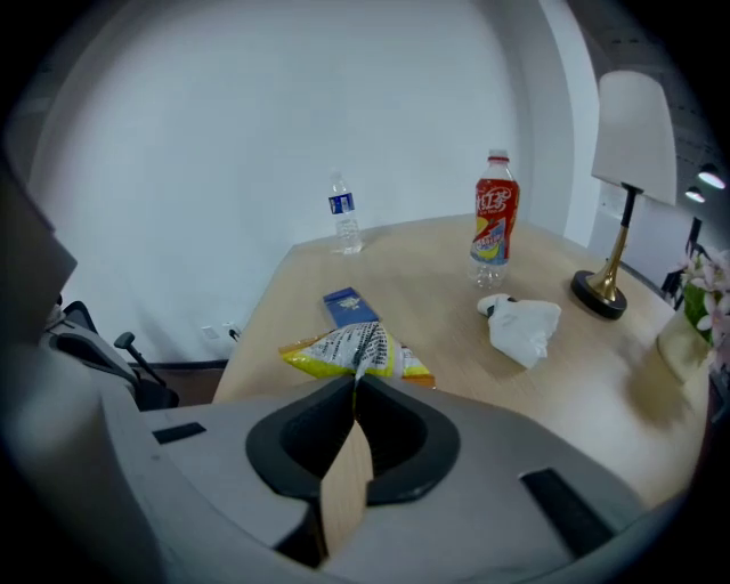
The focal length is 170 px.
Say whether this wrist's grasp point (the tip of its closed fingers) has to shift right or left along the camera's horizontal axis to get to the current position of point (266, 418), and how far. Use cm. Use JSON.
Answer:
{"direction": "left", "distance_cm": 3.0}

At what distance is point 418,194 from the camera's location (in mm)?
634

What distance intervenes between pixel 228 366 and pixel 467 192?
983mm

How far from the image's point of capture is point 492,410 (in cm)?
5.6

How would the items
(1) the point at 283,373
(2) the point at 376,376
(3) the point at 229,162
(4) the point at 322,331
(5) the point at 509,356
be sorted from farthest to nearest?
(3) the point at 229,162
(4) the point at 322,331
(1) the point at 283,373
(5) the point at 509,356
(2) the point at 376,376

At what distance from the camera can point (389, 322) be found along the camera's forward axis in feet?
0.787

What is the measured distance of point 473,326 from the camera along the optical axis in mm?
202

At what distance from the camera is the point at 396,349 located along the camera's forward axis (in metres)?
0.118

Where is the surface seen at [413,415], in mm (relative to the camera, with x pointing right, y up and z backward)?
(22, -53, -60)

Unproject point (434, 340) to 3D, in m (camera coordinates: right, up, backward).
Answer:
(0.091, -0.064, -0.200)

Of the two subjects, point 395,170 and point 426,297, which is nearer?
point 426,297

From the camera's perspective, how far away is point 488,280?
251mm

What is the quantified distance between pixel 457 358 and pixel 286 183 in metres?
0.720

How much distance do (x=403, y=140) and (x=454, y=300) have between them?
638 mm

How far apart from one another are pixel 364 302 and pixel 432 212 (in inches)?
24.73

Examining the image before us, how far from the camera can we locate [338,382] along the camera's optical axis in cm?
9.2

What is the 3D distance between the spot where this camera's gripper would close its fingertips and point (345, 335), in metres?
0.024

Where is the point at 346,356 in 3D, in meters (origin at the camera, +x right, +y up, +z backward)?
(-0.010, -0.046, -0.113)

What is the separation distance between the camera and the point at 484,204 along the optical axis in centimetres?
19.7

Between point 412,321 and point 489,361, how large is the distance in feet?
0.364

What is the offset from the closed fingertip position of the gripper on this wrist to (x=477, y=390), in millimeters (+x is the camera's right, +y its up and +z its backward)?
(123, -48, -31)

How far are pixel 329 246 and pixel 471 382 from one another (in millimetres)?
533

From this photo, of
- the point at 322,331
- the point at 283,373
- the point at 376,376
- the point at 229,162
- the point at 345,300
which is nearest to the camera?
the point at 376,376

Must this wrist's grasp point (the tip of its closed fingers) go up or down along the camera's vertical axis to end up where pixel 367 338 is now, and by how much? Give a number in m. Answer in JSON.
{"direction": "up", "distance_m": 0.019}

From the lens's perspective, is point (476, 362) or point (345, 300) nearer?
point (476, 362)

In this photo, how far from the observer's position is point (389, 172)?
1.897 feet

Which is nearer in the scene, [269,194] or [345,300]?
[345,300]
